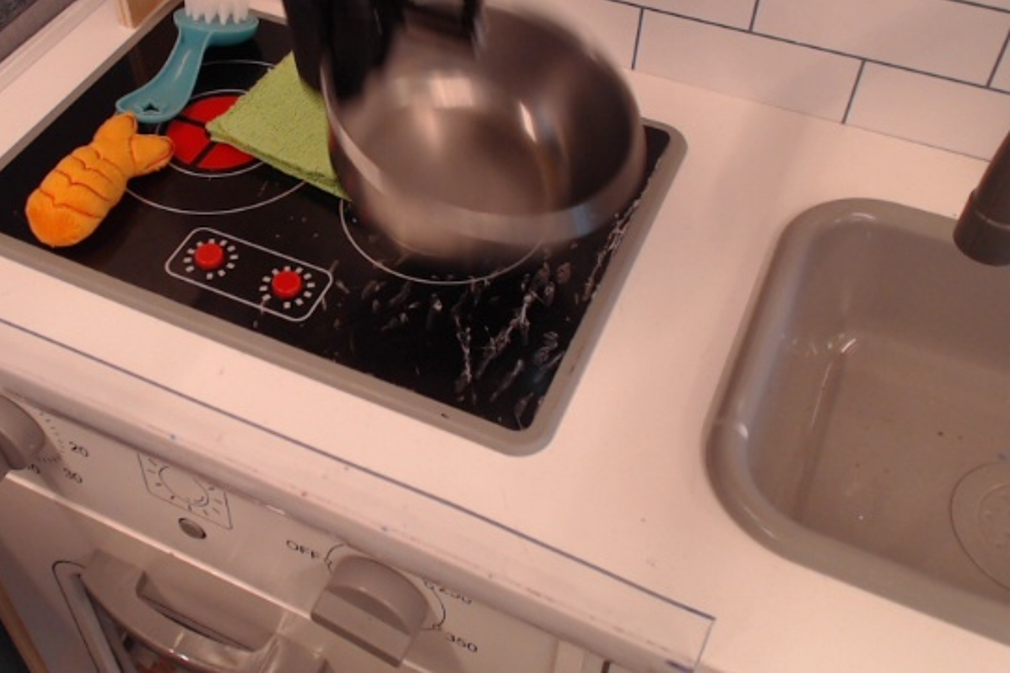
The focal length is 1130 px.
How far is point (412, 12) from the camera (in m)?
0.40
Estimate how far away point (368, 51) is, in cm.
40.0
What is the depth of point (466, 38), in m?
0.39
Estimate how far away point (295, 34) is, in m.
0.41
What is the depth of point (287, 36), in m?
0.41
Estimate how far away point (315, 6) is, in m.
0.40
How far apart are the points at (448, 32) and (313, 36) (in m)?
0.05
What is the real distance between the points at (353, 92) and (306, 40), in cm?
2.6
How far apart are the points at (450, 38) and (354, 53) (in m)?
0.04
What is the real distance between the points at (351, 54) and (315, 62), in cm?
2.4
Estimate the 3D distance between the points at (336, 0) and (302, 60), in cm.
2.7
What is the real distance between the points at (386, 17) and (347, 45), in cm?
1.7
